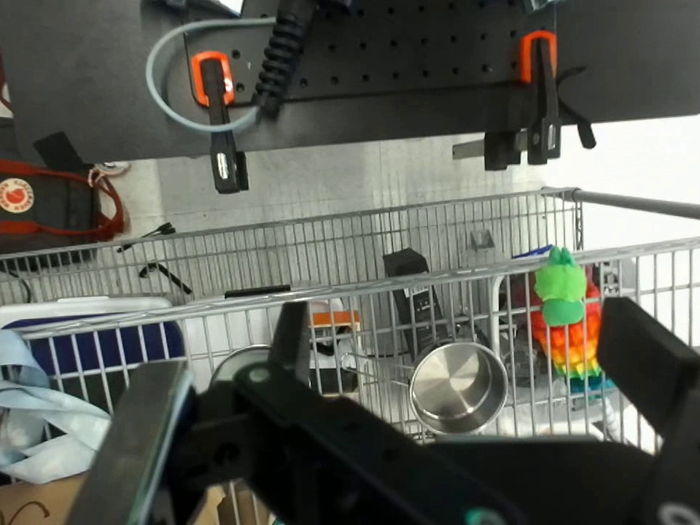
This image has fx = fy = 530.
Euclidean the pot at pixel x=458, y=391–the surface at x=362, y=461 (cm)	46.5
front-most of the surface at x=362, y=461, the surface at x=569, y=224	surface at x=362, y=461
which nearer the surface at x=677, y=135 vs the pot at pixel x=458, y=391	pot at pixel x=458, y=391
depth of the surface at x=515, y=117 (cm)	47.6
the surface at x=624, y=247/the surface at x=1, y=110 closer to camera	surface at x=624, y=247
sensor-to-surface at x=440, y=254 distance (cm)	122.4
